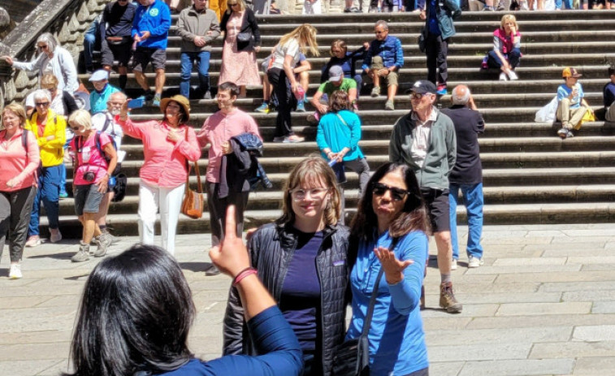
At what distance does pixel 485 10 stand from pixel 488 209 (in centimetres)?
905

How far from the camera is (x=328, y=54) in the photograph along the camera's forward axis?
17844 millimetres

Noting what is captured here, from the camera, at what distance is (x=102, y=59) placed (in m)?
16.9

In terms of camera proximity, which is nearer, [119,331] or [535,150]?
[119,331]

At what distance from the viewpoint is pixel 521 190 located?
534 inches

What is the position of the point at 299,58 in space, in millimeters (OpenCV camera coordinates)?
(-121, -1929, 15781)

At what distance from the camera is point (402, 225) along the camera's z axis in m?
4.62

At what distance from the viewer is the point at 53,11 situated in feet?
55.2

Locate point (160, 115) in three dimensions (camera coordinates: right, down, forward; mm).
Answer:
(-2206, -1085, 15953)

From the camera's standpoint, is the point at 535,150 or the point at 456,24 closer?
the point at 535,150

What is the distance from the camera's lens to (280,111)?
15.0 meters

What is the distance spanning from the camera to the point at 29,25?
1623 centimetres

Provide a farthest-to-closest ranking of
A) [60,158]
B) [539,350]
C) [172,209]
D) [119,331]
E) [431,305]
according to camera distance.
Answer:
1. [60,158]
2. [172,209]
3. [431,305]
4. [539,350]
5. [119,331]

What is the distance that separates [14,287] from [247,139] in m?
2.70

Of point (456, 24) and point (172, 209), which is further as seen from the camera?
point (456, 24)

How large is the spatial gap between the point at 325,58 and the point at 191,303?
15288 mm

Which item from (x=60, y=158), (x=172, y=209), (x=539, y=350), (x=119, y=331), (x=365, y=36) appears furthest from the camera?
(x=365, y=36)

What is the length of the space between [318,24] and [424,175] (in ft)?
35.4

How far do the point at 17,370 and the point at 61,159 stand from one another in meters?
5.93

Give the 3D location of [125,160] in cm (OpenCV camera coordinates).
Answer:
(-256, -39, 1497)

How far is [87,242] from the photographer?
11.4 metres

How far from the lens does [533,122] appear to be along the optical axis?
50.6 feet

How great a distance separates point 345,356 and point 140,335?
6.65ft
